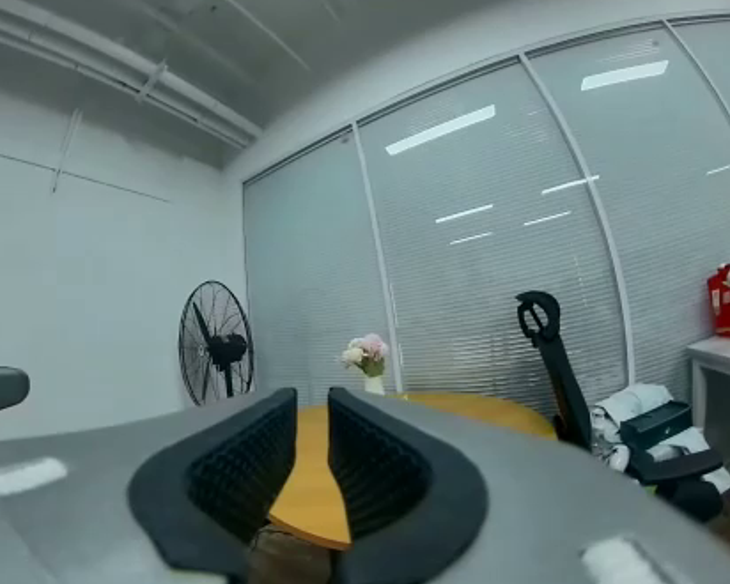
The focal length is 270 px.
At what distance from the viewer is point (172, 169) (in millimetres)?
1698

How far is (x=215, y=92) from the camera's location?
189.5cm

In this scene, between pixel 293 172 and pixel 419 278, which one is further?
pixel 293 172

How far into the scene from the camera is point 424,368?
55.59 inches

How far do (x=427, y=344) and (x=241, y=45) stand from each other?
9.602ft

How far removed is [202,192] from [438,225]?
6.370 feet

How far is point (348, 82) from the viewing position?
162.0 cm

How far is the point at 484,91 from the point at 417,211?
83.7 centimetres

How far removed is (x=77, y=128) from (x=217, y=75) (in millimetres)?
1473

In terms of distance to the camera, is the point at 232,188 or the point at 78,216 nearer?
the point at 78,216

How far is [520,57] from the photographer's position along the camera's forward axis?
3.807 feet

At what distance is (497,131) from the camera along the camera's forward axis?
4.146ft

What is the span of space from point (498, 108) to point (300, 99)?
1.50 meters

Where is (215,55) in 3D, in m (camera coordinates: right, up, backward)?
(-1.155, 1.936, -1.454)

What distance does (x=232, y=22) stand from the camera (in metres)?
1.44

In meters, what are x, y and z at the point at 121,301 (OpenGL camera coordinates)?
(-1.506, -0.112, -1.266)

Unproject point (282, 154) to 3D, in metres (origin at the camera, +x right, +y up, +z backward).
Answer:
(-0.613, 1.060, -1.823)

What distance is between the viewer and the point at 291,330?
1.78 meters

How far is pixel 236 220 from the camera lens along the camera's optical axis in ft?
6.67

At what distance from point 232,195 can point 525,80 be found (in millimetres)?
2334

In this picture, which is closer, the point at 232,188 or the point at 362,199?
the point at 362,199
